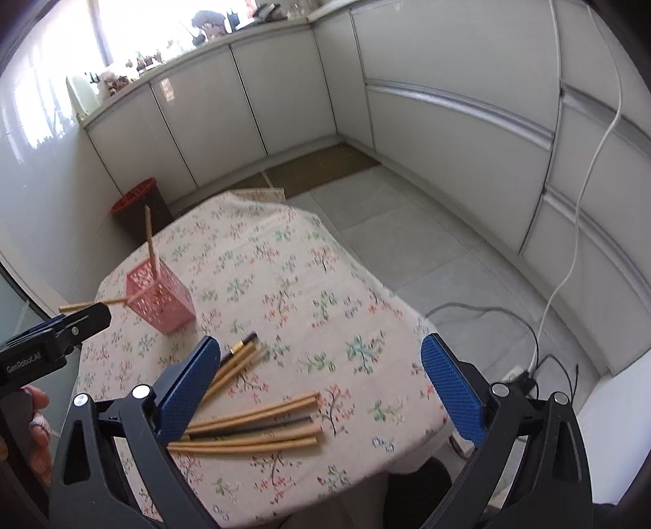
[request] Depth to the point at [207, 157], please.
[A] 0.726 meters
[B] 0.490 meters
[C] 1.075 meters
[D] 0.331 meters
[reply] C
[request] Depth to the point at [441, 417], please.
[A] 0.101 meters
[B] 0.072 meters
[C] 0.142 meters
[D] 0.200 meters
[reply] D
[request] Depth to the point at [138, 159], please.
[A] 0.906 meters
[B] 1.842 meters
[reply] A
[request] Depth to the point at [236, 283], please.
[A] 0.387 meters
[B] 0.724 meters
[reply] A
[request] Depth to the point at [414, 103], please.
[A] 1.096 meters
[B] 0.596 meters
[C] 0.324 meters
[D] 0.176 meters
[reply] B
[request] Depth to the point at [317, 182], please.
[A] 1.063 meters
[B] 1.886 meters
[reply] A
